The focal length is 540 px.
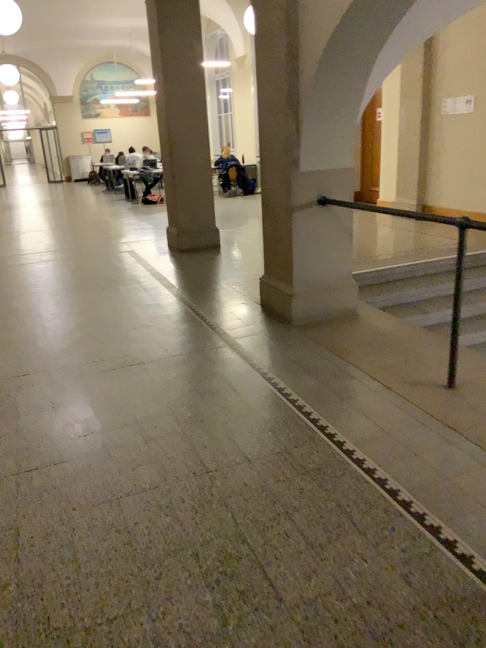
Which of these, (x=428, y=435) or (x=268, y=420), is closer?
(x=428, y=435)

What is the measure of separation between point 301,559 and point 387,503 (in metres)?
0.46

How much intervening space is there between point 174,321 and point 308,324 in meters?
1.11

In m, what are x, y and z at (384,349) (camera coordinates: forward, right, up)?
(3.60, 0.96, -0.22)

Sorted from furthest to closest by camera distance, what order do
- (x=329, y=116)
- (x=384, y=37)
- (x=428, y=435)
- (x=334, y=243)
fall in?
(x=334, y=243) > (x=329, y=116) > (x=384, y=37) > (x=428, y=435)

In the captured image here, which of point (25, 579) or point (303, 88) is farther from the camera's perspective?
point (303, 88)

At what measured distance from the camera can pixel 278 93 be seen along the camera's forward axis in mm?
3801

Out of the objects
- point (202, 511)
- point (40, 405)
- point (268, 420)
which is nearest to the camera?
point (202, 511)

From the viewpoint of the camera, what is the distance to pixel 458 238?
2914 millimetres

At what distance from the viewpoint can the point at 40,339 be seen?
4.20 m

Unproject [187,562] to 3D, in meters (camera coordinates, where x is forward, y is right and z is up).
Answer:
(1.90, -0.19, -0.87)

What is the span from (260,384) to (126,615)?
1.68 meters

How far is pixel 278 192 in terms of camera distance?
4000 mm

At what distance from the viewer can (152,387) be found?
130 inches

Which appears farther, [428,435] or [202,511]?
[428,435]

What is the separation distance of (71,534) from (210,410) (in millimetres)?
1064

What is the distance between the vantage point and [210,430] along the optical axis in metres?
2.76

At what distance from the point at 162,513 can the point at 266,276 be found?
2.57 m

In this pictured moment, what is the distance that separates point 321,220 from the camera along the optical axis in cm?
405

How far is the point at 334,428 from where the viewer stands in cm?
270

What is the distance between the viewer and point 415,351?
11.6 ft

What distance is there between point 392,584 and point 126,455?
1357 mm

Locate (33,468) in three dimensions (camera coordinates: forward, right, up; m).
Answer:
(2.54, -0.99, -0.72)
